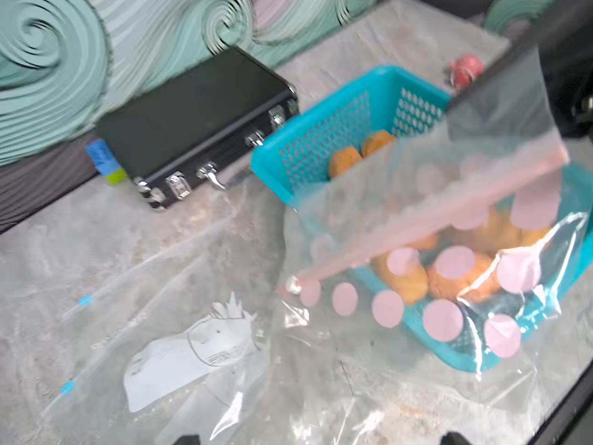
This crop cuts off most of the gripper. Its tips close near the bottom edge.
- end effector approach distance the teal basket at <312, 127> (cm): 40.4
